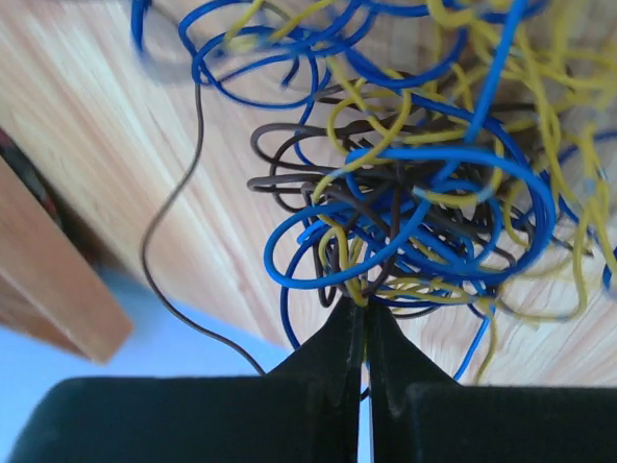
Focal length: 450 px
Looking at this photo, is the spot at [203, 98] farther from the camera than the spot at [566, 69]? Answer: Yes.
How far is the spot at [566, 69] from the spot at [224, 356]? Answer: 0.433 m.
Distance between the spot at [564, 312] and the spot at [458, 337] please Answer: 0.074 m.
For this image, determine the depth of the spot at [224, 356]. Answer: 0.472 m.
What is the distance between the camera and the spot at [201, 48]? Answer: 0.160 m.
How far apart are the spot at [376, 64] and the spot at [203, 98] in real space, point to point? Answer: 0.082 m.
Quick one: depth of the spot at [458, 337]? Answer: 0.237 m.
What's the depth to the spot at [376, 64]? Answer: 0.127 m.
